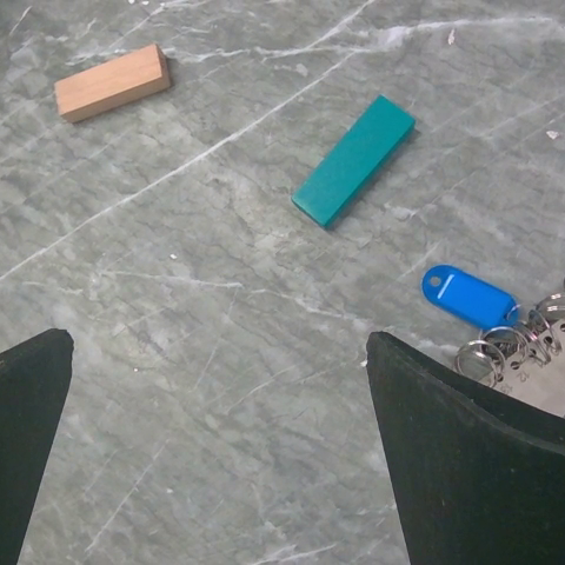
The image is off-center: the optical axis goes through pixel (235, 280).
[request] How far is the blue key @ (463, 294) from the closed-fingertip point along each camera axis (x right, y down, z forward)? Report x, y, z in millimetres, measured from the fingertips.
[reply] (124, -11, 115)
